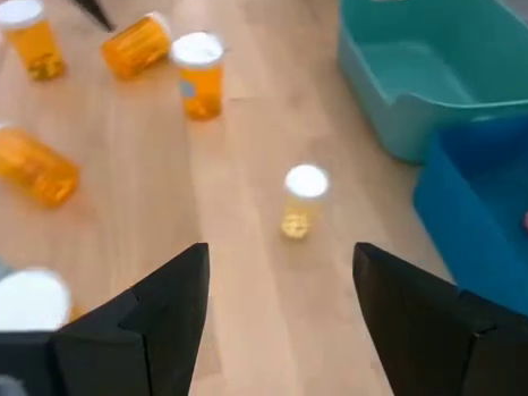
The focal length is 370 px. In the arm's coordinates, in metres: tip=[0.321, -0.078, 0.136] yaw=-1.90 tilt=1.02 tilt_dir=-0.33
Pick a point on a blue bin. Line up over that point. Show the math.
Blue bin: pixel (501, 159)
Going straight down, the gripper lands at: (259, 369)
Gap right in the picture ≈ 0.206 m
Gap up in the picture ≈ 0.158 m
Picture right, in the arm's axes = (cos(yaw), sin(yaw)) = (cos(-1.90), sin(-1.90)) = (-0.323, -0.946)
Picture up, in the arm's axes = (-sin(yaw), cos(yaw)) = (0.946, -0.323)
Move = gap right * picture right + gap up * picture up = 0.206 * (-0.323, -0.946) + 0.158 * (0.946, -0.323) = (0.083, -0.246) m
New position = tip + move = (0.321, -0.078) + (0.083, -0.246) = (0.404, -0.324) m
Distance to move = sqrt(0.083^2 + (-0.246)^2) = 0.260 m
Already lined up (within 0.02 m)? 0.260 >= 0.02, so no
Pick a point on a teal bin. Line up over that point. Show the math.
Teal bin: pixel (445, 61)
Going straight down, the gripper lands at: (259, 369)
Gap right in the picture ≈ 0.211 m
Gap up in the picture ≈ 0.309 m
Picture right, in the arm's axes = (cos(yaw), sin(yaw)) = (cos(-1.90), sin(-1.90)) = (-0.323, -0.946)
Picture up, in the arm's axes = (-sin(yaw), cos(yaw)) = (0.946, -0.323)
Move = gap right * picture right + gap up * picture up = 0.211 * (-0.323, -0.946) + 0.309 * (0.946, -0.323) = (0.224, -0.299) m
New position = tip + move = (0.321, -0.078) + (0.224, -0.299) = (0.545, -0.377) m
Distance to move = sqrt(0.224^2 + (-0.299)^2) = 0.374 m
Already lined up (within 0.02 m)? 0.374 >= 0.02, so no
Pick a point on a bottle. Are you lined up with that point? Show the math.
Bottle: pixel (10, 153)
Going straight down, the gripper lands at: (259, 369)
Gap right in the picture ≈ -0.187 m
Gap up in the picture ≈ 0.140 m
Picture right, in the arm's axes = (cos(yaw), sin(yaw)) = (cos(-1.90), sin(-1.90)) = (-0.323, -0.946)
Picture up, in the arm's axes = (-sin(yaw), cos(yaw)) = (0.946, -0.323)
Move = gap right * picture right + gap up * picture up = -0.187 * (-0.323, -0.946) + 0.140 * (0.946, -0.323) = (0.193, 0.132) m
New position = tip + move = (0.321, -0.078) + (0.193, 0.132) = (0.514, 0.054) m
Distance to move = sqrt(0.193^2 + 0.132^2) = 0.234 m
Lined up (within 0.02 m)? 0.234 >= 0.02, so no
